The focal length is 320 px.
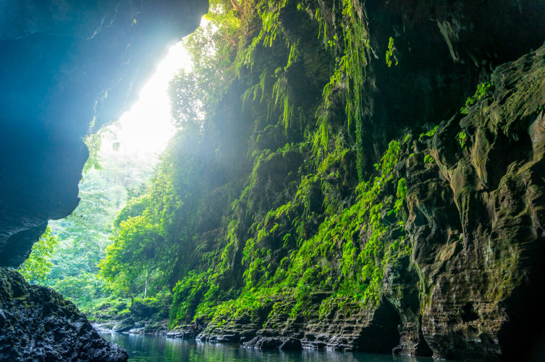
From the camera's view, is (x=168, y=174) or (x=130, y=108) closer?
(x=130, y=108)

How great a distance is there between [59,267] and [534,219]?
123 feet

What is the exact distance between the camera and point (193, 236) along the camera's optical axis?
2031cm

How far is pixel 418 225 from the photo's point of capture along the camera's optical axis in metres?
6.81

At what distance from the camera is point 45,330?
5051 millimetres

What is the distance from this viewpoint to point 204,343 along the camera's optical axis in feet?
36.7

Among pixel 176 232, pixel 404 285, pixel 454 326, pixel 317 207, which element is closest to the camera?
pixel 454 326

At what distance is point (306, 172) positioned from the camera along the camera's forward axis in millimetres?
13836

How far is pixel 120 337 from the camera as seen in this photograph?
15.0 metres

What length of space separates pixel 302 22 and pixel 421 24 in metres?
7.71

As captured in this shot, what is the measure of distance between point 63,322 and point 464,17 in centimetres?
975

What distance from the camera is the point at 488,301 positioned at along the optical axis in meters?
4.88

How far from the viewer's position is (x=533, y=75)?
209 inches

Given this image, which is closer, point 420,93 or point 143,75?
point 420,93

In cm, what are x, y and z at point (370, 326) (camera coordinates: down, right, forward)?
(329, 222, 716)

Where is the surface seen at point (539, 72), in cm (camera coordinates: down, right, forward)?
(-177, 437, 519)

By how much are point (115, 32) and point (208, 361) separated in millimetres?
7834

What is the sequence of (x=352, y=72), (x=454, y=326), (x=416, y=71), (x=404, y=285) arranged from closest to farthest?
(x=454, y=326), (x=404, y=285), (x=416, y=71), (x=352, y=72)

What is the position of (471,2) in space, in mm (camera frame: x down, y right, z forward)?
(-3694, 4136, 6570)

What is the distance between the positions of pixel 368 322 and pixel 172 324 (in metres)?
12.5

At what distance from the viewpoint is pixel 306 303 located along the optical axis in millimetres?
9336

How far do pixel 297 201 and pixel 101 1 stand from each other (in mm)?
9264
